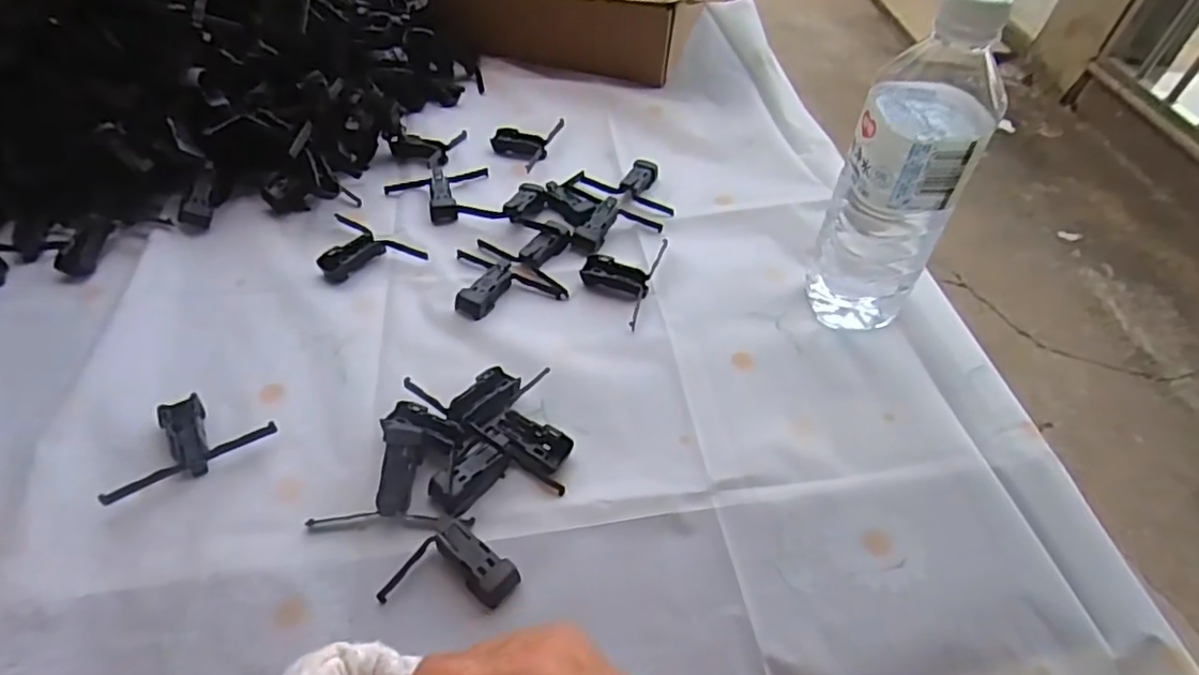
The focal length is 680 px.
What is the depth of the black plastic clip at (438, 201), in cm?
53.3
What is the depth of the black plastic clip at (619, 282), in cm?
47.6
